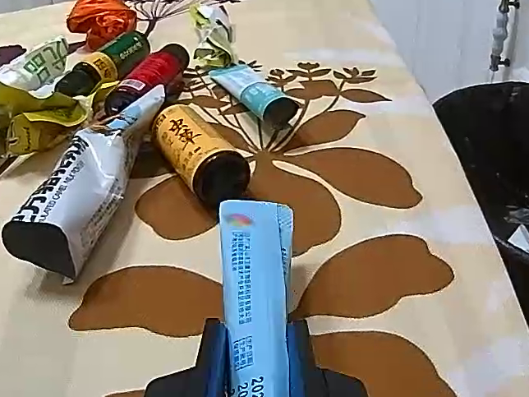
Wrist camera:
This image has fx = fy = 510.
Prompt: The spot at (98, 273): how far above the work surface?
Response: 0.0 in

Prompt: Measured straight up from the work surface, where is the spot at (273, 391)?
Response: 1.1 in

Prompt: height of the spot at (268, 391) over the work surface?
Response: 1.1 in

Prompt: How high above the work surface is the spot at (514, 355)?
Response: 0.0 in

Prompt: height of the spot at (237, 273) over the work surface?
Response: 1.1 in

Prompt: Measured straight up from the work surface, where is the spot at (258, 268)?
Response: 1.1 in

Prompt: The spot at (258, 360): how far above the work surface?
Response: 1.1 in

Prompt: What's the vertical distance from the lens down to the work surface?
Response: 4.9 in

